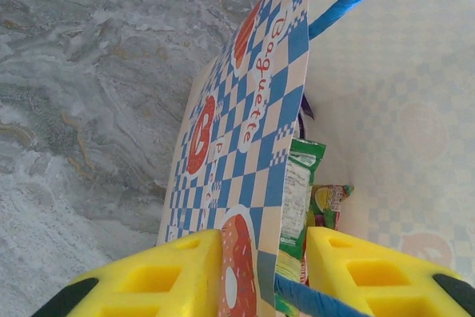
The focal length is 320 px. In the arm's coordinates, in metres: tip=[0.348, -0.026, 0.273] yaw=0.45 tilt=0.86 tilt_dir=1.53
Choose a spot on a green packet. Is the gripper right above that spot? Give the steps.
Green packet: at (301, 190)
Going straight down, the gripper lands at: (262, 244)
Error right in the picture: about 0.123 m
Error up in the picture: about 0.033 m
Picture right, in the arm's axes = (cos(yaw), sin(yaw)) = (cos(0.45), sin(0.45)) = (0.900, 0.435)
Picture up, in the arm's axes = (-sin(yaw), cos(yaw)) = (-0.435, 0.900)
Move = error right * picture right + error up * picture up = 0.123 * (0.900, 0.435) + 0.033 * (-0.435, 0.900) = (0.096, 0.083) m
Goal = tip + move = (0.348, -0.026) + (0.096, 0.083) = (0.444, 0.057) m
Distance to move = sqrt(0.096^2 + 0.083^2) = 0.127 m
Lined up (within 0.02 m)? 0.127 >= 0.02, so no
